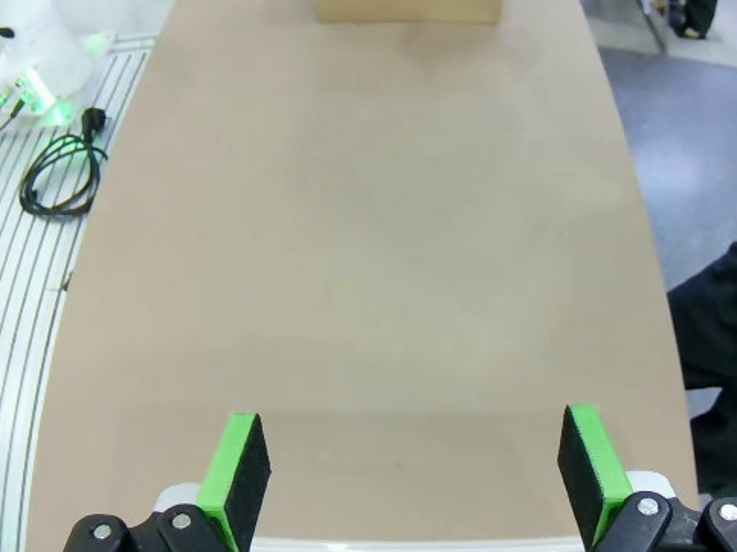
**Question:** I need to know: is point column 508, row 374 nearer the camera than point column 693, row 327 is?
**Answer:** yes

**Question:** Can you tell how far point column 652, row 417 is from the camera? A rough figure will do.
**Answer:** 434 millimetres

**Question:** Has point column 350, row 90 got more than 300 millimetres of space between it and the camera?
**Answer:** yes

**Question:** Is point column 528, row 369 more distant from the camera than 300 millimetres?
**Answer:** yes

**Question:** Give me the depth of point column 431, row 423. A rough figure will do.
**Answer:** 445 millimetres

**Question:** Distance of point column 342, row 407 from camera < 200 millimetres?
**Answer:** no

